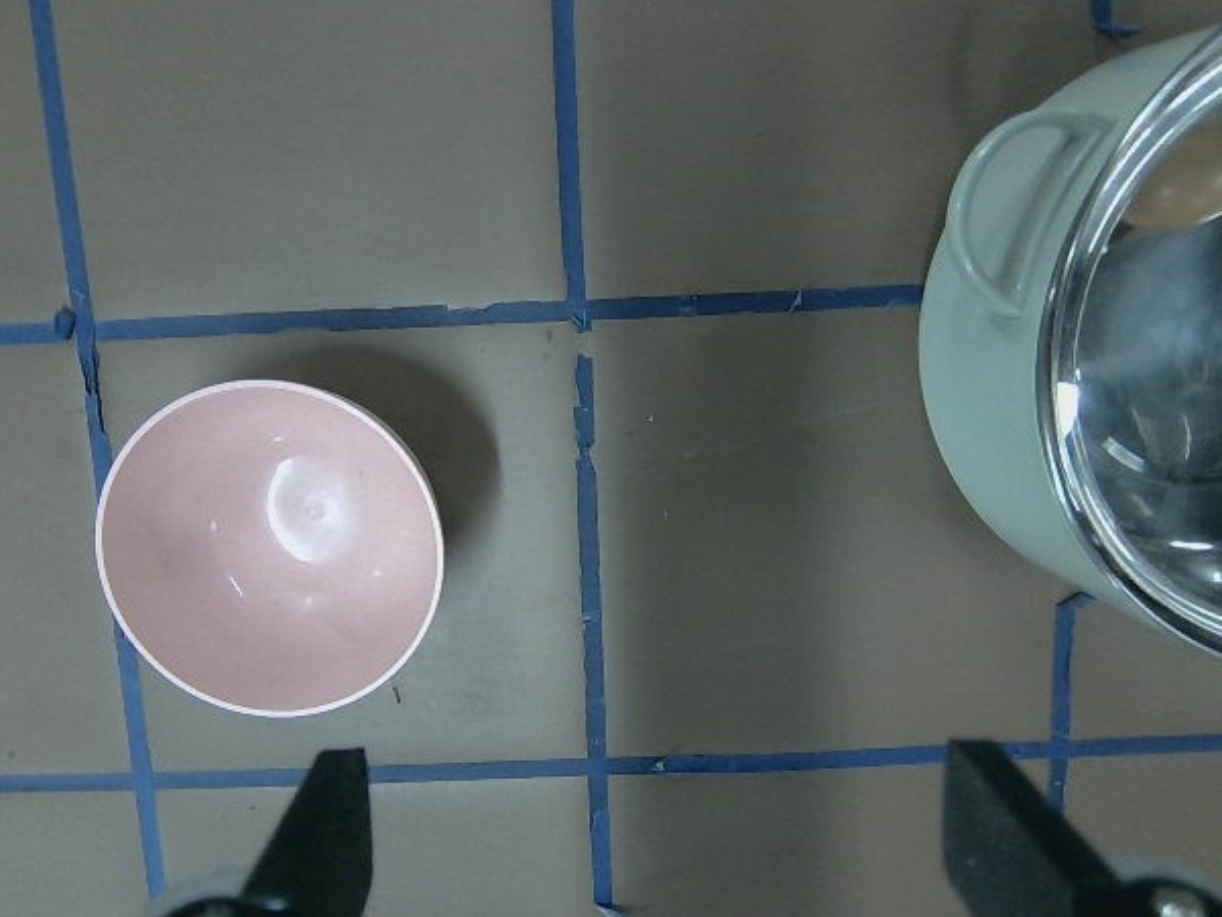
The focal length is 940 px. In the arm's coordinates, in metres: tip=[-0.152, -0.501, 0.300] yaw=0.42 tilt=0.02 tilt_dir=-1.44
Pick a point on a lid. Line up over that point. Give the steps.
Lid: pixel (1133, 367)
Spot straight below the gripper: (610, 468)
Error right in the image ≈ 0.226 m
Error up in the image ≈ 0.048 m
Image right, in the arm's axes = (cos(yaw), sin(yaw)) = (cos(0.42), sin(0.42)) = (0.913, 0.408)
Image up, in the arm's axes = (-sin(yaw), cos(yaw)) = (-0.408, 0.913)
Move = error right · image right + error up · image up = 0.226 · (0.913, 0.408) + 0.048 · (-0.408, 0.913) = (0.187, 0.136) m
Goal = tip + move = (-0.152, -0.501) + (0.187, 0.136) = (0.035, -0.365) m
Distance to move = √(0.187² + 0.136²) = 0.231 m
Already lined up (within 0.02 m)? 0.231 ≥ 0.02, so no
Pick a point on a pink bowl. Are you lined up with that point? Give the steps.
Pink bowl: pixel (271, 549)
Spot straight below the gripper: (610, 468)
Error right in the image ≈ -0.166 m
Error up in the image ≈ -0.035 m
Image right, in the arm's axes = (cos(yaw), sin(yaw)) = (cos(0.42), sin(0.42)) = (0.913, 0.408)
Image up, in the arm's axes = (-sin(yaw), cos(yaw)) = (-0.408, 0.913)
Move = error right · image right + error up · image up = -0.166 · (0.913, 0.408) + (-0.035) · (-0.408, 0.913) = (-0.137, -0.100) m
Goal = tip + move = (-0.152, -0.501) + (-0.137, -0.100) = (-0.289, -0.601) m
Distance to move = √((-0.137)² + (-0.100)²) = 0.170 m
Lined up (within 0.02 m)? 0.170 ≥ 0.02, so no
